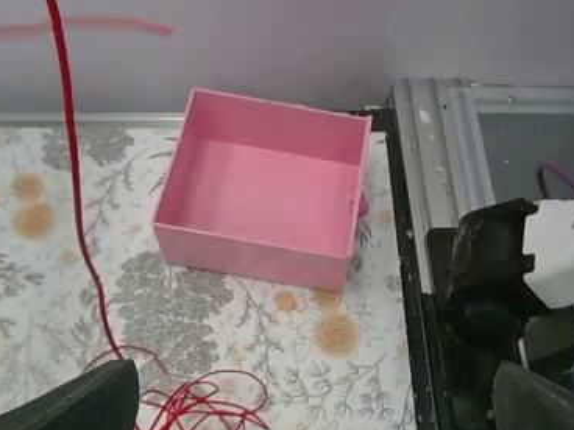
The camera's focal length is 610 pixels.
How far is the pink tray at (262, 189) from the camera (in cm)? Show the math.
Actual span ≈ 16.3 cm
Opposite edges: (246, 275), (275, 103)
Span in pixels = √((275 - 246)² + (275 - 103)²) = 174 px
Distance = focal length · actual span / span in pixels = 610 · 16.3 / 174 = 57.1 cm
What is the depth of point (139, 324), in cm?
54.0
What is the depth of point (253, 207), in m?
0.592
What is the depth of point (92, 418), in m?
0.120
